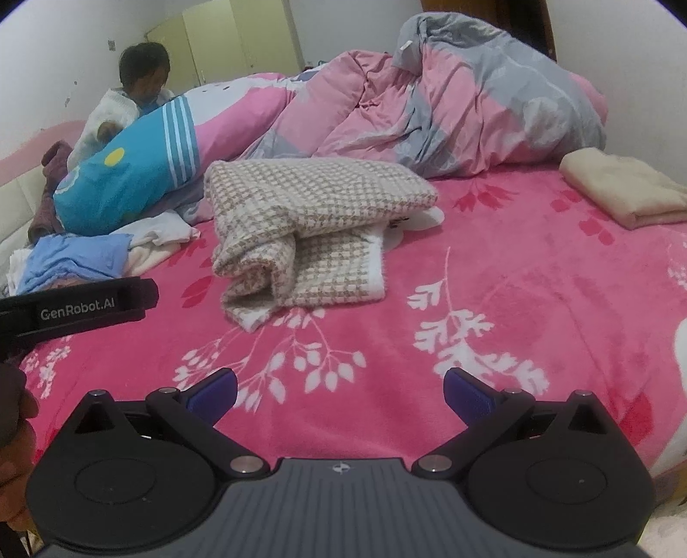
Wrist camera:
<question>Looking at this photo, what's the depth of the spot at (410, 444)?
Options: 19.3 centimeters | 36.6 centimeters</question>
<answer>19.3 centimeters</answer>
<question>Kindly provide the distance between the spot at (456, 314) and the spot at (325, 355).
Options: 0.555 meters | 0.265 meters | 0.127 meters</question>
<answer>0.127 meters</answer>
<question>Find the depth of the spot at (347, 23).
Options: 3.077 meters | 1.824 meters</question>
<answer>1.824 meters</answer>
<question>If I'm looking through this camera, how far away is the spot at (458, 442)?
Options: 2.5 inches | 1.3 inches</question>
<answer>2.5 inches</answer>
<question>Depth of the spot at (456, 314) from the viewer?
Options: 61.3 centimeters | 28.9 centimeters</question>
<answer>28.9 centimeters</answer>
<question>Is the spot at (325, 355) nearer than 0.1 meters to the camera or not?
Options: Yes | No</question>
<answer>No</answer>
